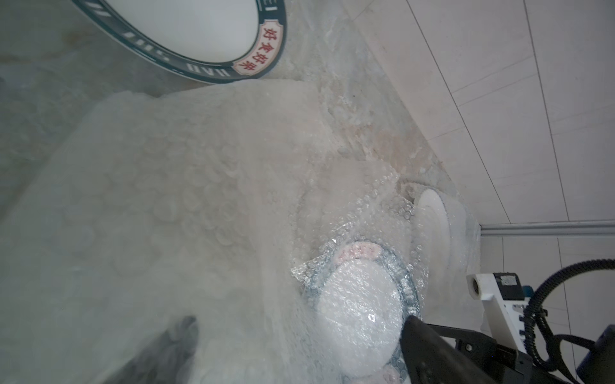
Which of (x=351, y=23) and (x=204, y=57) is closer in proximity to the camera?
(x=204, y=57)

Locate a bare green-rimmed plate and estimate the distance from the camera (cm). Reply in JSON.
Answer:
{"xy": [185, 29], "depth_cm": 18.4}

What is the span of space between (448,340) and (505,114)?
0.437m

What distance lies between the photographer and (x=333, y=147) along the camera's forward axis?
288 millimetres

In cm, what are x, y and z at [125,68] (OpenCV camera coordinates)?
(-13.0, -8.7, 15.7)

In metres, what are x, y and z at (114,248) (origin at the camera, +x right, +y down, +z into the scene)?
(-0.125, 0.033, 0.143)

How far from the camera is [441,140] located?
53.6cm

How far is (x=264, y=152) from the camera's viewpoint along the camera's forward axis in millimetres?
220

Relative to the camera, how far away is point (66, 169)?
0.133m

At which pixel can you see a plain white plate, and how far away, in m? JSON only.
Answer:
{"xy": [436, 213], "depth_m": 0.476}

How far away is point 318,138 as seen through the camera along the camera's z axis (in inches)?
10.72

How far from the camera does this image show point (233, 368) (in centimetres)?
18.0

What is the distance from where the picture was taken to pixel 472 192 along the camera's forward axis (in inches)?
25.54

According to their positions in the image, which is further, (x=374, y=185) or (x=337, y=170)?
(x=374, y=185)

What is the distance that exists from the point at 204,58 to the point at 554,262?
0.958 m

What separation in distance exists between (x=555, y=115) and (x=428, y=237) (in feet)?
1.073

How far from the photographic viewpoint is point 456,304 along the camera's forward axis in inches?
19.07

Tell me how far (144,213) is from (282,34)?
0.205 meters
